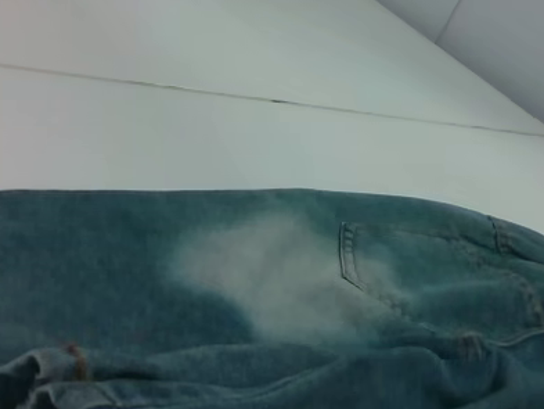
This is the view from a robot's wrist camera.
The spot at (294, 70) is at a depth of 78cm.
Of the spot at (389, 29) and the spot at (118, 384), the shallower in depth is the spot at (118, 384).
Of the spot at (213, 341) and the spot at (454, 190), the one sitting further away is the spot at (454, 190).
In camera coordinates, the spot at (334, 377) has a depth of 35cm.
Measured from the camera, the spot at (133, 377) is 28cm away.
